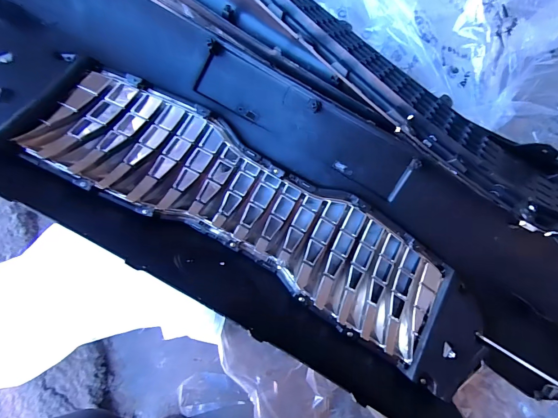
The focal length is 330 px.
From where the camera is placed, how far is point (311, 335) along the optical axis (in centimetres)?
50.6

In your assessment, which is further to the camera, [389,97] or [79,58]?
[79,58]

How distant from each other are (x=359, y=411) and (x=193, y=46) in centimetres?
69.6

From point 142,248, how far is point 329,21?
0.455 meters

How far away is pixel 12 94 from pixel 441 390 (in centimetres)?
74.2

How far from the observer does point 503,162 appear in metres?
0.480

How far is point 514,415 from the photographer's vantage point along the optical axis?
1.733ft

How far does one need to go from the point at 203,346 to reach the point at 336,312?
9.22 inches

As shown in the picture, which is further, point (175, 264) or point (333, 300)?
point (333, 300)

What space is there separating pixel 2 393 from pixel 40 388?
63mm

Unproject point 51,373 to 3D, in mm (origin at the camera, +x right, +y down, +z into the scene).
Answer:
(-352, 258, 547)

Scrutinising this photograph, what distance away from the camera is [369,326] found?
19.94 inches

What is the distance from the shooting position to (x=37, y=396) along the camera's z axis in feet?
1.818

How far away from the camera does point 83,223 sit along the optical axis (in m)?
0.465

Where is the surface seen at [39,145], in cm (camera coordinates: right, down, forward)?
(-34.4, -9.3, 50.9)

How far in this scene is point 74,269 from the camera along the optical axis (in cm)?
67.1

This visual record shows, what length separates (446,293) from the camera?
1.670 feet

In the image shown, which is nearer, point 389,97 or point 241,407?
point 389,97

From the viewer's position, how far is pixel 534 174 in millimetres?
493

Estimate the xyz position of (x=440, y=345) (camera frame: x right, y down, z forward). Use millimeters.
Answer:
(251, 212, 481)

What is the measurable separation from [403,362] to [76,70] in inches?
26.91
